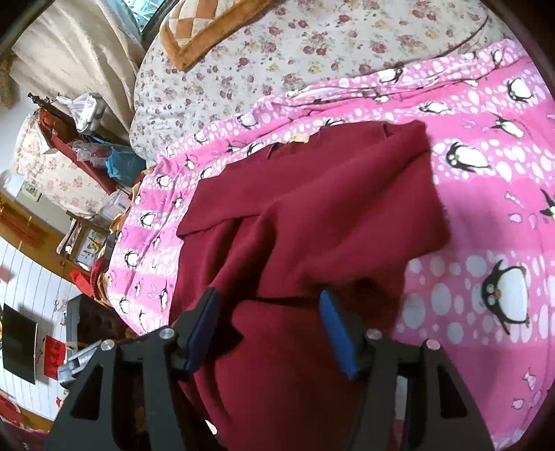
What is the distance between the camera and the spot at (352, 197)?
16.7 cm
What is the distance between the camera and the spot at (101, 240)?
128.3 cm
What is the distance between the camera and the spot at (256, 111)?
39.7 cm
